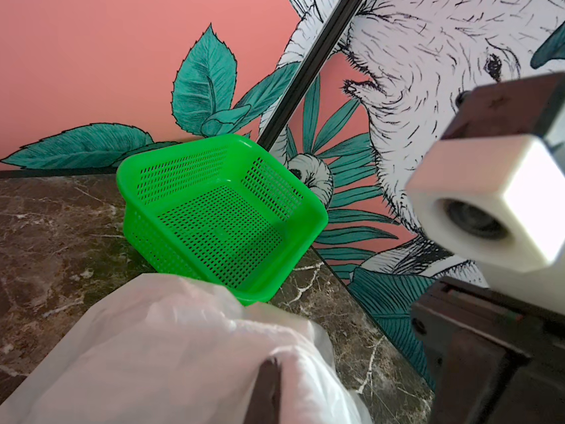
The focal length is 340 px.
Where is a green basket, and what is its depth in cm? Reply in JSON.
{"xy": [224, 218], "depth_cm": 65.2}
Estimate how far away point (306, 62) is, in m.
0.810
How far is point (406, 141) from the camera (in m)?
0.703
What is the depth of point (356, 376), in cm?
54.7
